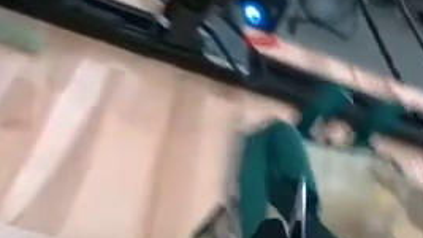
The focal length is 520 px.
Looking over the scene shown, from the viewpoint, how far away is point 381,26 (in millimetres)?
3946

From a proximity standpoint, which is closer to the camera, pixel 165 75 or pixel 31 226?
pixel 31 226

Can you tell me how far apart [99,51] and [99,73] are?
4.3 cm

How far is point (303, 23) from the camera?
11.395 ft

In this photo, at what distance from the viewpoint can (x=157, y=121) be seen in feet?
1.599

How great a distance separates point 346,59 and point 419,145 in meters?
2.678

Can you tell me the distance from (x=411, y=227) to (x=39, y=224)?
0.234 meters

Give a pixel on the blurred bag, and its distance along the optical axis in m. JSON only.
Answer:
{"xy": [381, 196], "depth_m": 0.263}

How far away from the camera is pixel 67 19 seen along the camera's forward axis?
56.2 cm

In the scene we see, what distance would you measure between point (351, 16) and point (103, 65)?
11.428ft

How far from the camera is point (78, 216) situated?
363mm

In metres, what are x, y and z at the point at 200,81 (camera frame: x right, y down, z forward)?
(-0.011, -0.040, 0.576)

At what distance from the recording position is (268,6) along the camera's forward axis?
2.218 meters

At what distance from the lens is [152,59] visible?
0.578 metres

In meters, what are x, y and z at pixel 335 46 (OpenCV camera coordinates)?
(0.796, -0.459, 3.317)

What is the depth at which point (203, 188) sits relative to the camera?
1.418 feet

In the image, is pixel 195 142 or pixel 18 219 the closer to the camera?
pixel 18 219

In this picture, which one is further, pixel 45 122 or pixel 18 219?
pixel 45 122
